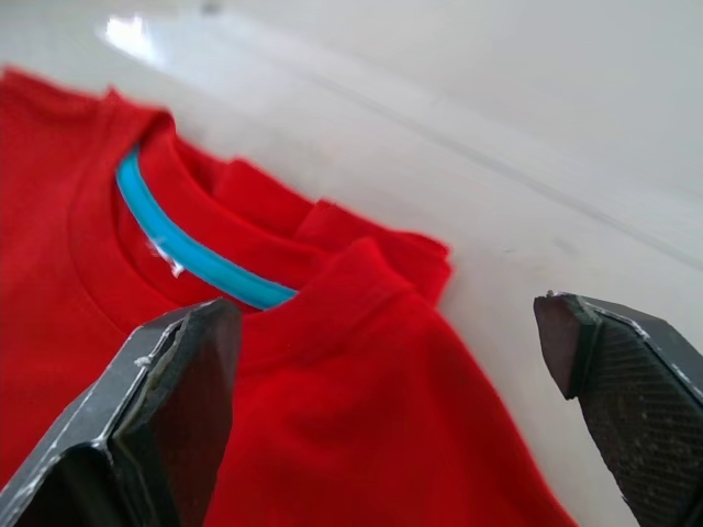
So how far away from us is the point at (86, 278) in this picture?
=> Around 15.4 cm.
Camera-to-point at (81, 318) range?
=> 14.2 cm, roughly.
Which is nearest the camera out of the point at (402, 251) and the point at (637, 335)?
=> Going with the point at (637, 335).
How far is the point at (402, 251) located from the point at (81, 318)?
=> Somewhere around 10.9 cm.
